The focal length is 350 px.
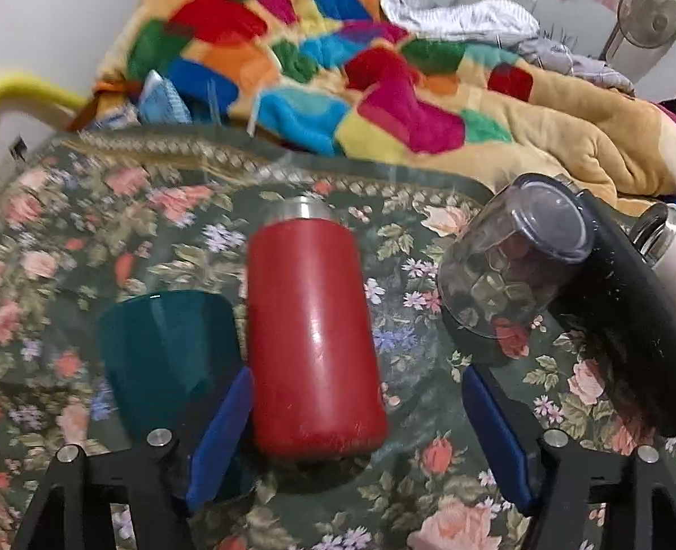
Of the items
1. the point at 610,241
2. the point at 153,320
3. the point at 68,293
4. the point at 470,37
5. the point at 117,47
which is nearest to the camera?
the point at 153,320

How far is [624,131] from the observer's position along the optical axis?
0.421 m

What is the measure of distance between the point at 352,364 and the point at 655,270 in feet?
0.764

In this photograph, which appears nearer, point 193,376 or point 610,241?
point 193,376

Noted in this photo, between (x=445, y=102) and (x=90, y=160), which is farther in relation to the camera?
(x=445, y=102)

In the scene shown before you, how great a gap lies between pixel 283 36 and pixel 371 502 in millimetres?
671

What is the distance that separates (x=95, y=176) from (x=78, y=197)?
0.046 metres

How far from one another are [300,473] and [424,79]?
58.2 cm

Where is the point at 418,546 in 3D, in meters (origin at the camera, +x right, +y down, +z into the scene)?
(0.040, 0.145, 0.140)

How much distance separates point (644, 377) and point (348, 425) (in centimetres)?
20.3

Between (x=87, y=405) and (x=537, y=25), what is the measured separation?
3.946 ft

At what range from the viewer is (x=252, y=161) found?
388 mm

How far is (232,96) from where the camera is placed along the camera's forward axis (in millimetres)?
408

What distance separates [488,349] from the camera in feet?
0.647

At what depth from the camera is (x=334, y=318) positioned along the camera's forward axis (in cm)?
14.5

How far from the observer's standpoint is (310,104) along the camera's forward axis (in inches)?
17.01

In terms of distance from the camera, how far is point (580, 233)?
14.4cm

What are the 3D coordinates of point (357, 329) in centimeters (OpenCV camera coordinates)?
(0.8, 2.4, 14.9)

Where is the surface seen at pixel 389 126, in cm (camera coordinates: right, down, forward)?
(6.2, -18.3, 39.8)

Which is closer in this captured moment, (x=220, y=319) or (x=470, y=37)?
(x=220, y=319)

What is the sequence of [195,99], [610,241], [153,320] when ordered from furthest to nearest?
[195,99]
[610,241]
[153,320]

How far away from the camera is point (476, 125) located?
1.533 ft

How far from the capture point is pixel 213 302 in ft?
0.486
